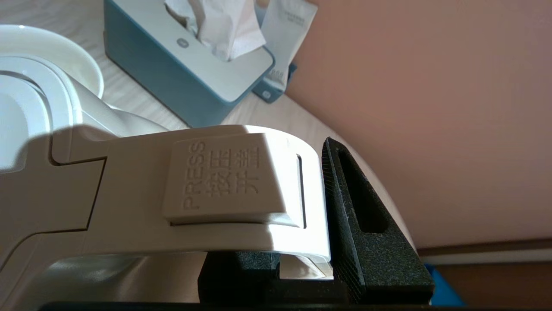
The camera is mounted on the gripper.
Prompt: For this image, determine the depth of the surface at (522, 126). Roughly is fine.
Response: 17in

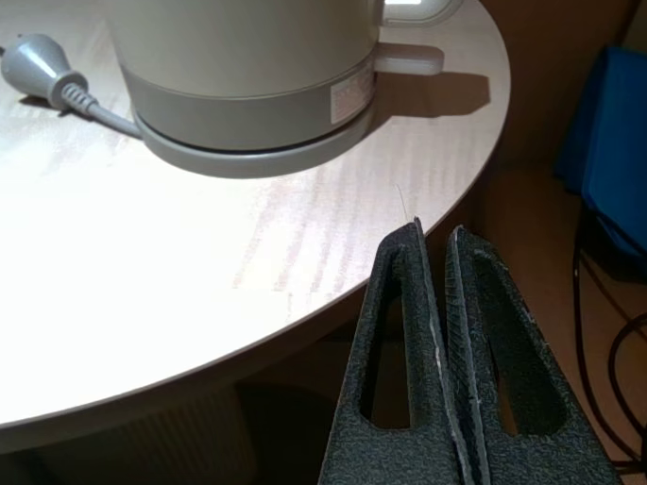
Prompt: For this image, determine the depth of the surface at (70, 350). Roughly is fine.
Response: 10in

